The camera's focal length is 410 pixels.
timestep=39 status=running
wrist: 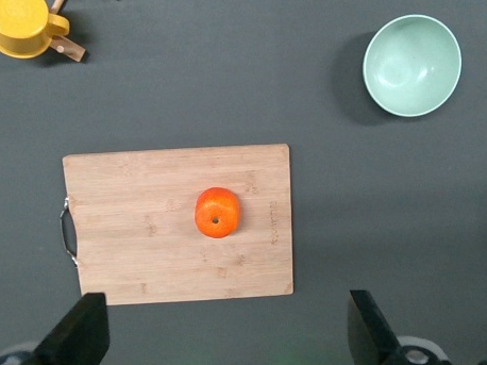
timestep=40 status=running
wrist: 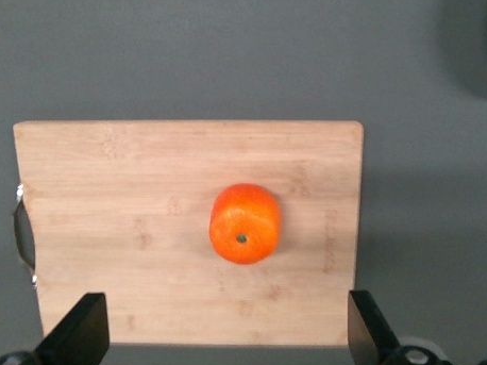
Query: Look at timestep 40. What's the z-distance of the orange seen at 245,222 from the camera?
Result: The orange seen at 245,222 sits about 35.1cm away.
